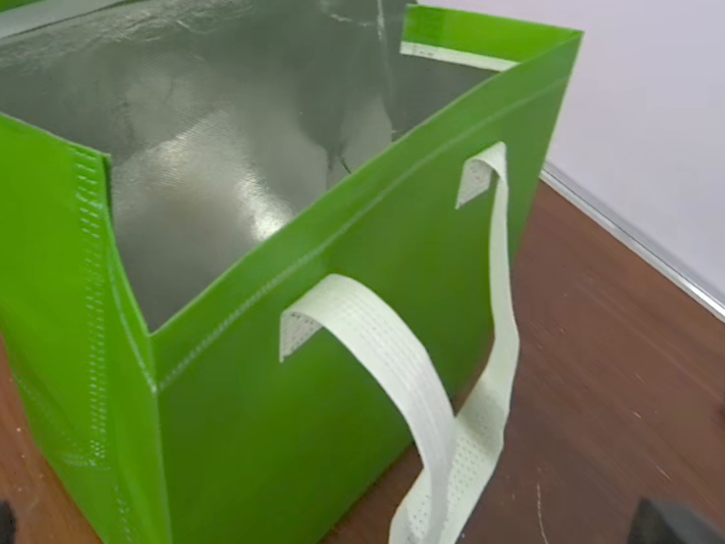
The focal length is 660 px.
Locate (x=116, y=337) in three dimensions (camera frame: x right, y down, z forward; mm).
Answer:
(-83, 20, 220)

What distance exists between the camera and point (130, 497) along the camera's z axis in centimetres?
29.1

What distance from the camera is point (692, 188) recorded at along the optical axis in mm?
582

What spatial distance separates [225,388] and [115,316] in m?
0.044

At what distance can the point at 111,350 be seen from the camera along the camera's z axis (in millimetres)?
233

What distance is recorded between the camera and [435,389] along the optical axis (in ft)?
0.764

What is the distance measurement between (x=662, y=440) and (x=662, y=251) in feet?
0.597

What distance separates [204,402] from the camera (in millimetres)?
223

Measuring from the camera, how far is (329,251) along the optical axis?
0.245 meters

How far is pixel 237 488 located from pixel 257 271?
107mm

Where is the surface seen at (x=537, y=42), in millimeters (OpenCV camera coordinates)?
(85, -107, 326)

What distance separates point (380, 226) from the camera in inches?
10.50

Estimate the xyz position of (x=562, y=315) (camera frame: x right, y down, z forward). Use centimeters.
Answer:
(15.7, 2.8, 56.5)

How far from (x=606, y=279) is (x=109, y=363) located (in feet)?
1.552

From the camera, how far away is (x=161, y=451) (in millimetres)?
219

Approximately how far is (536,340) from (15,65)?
16.65 inches

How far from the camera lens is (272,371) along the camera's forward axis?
0.827 ft
